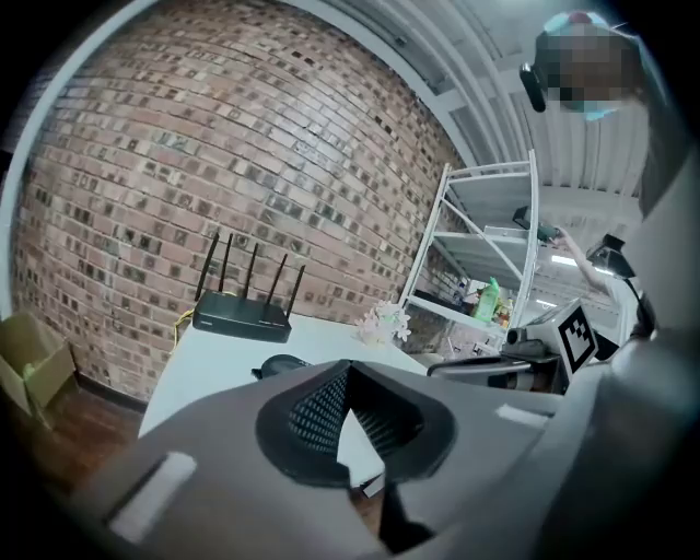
Under 60 centimetres from the camera, the spot at pixel x=464, y=149?
1. No
2. Yes
1
Work out which of the spot at pixel x=270, y=365 and the spot at pixel x=230, y=327 is closer to the camera.
1. the spot at pixel x=270, y=365
2. the spot at pixel x=230, y=327
1
How far is the spot at pixel x=209, y=294 from me, looking through this camera?
1. 38.0 centimetres
2. 59.6 centimetres
1
Between the spot at pixel x=301, y=307 and the spot at pixel x=209, y=294, what's the distance?
1. 36.2 centimetres
2. 22.3 centimetres
1
Give me the depth of the spot at pixel x=368, y=263.
1. 80.7 centimetres
2. 49.8 centimetres
1
Guess how far the spot at pixel x=301, y=307 is from the lens.
1. 36.0 centimetres
2. 68.0 centimetres
2
the depth at the spot at pixel x=232, y=219?
1. 23.4 centimetres
2. 47.9 centimetres
2
